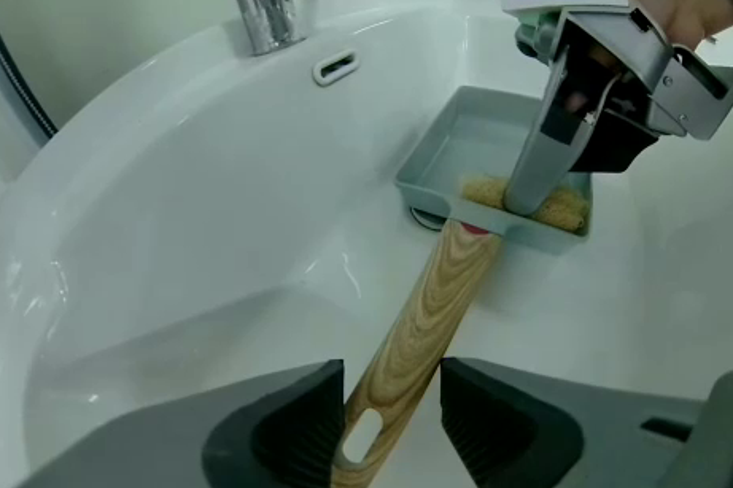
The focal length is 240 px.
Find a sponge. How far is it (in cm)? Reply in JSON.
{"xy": [560, 210], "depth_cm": 14.7}
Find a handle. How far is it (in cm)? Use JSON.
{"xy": [418, 326], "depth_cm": 11.0}
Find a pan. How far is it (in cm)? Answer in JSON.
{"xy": [490, 150], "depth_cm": 25.3}
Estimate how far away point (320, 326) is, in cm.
16.6
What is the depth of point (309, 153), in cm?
16.7
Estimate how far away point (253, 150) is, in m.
0.134
